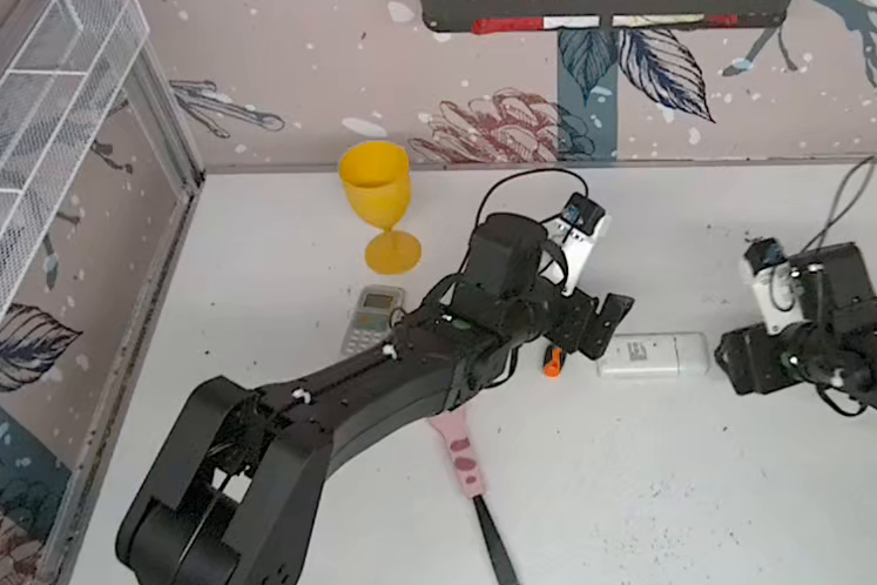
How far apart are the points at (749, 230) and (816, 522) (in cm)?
42.3
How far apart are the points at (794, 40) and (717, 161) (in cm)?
21.7
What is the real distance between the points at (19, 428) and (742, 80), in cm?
96.7
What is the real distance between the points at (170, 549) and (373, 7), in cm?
75.8
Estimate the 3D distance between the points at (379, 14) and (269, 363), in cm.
45.6
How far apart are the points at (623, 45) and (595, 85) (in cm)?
7.1
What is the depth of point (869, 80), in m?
1.182
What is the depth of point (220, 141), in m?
1.252
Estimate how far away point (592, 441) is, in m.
0.968
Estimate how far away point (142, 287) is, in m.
1.169
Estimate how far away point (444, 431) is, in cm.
96.0
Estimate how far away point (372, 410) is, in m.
0.574
